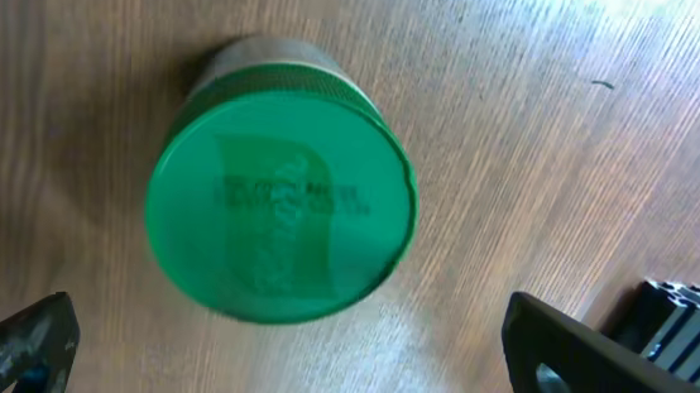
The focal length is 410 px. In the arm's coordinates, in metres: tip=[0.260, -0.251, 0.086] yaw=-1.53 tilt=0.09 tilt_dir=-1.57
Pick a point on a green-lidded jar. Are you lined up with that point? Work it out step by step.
Green-lidded jar: at (279, 209)
Going straight down, the gripper lands at: (289, 278)
Gap right in the picture ≈ -0.002 m
Gap up in the picture ≈ 0.021 m
Picture right, in the arm's axes = (cos(yaw), sin(yaw)) = (cos(-1.53), sin(-1.53)) = (0.041, -0.999)
Picture up, in the arm's axes = (-sin(yaw), cos(yaw)) = (0.999, 0.041)
Move = gap right × picture right + gap up × picture up = -0.002 × (0.041, -0.999) + 0.021 × (0.999, 0.041) = (0.021, 0.003) m
New position = tip + move = (0.260, -0.251) + (0.021, 0.003) = (0.281, -0.248) m
Distance to move = √(0.021² + 0.003²) = 0.021 m
Lined up (within 0.02 m)? 0.021 ≥ 0.02, so no
